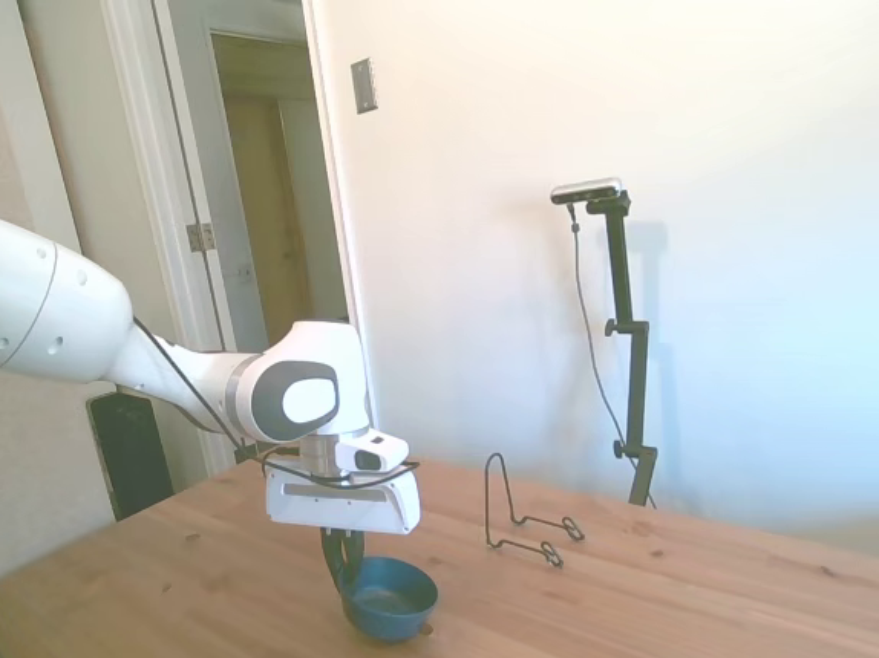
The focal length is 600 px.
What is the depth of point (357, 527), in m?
0.721
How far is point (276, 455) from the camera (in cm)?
76.5
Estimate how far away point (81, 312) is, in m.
0.463
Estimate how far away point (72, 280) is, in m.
0.460
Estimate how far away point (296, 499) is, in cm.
74.8
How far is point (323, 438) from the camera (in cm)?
69.1
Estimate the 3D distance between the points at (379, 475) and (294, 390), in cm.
14.7
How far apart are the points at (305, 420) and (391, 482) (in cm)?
13.0
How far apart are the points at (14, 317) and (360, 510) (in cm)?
42.1
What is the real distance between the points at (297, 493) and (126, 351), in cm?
27.2
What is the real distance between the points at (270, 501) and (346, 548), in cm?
11.5
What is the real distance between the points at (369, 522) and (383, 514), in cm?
2.1
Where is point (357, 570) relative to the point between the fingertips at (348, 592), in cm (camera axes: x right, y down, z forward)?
1.2, -3.1, -0.6
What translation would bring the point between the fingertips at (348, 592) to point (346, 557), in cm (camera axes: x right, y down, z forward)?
0.0, -5.1, -2.0
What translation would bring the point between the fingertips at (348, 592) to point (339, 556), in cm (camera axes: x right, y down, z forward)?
-1.0, -5.1, -1.6
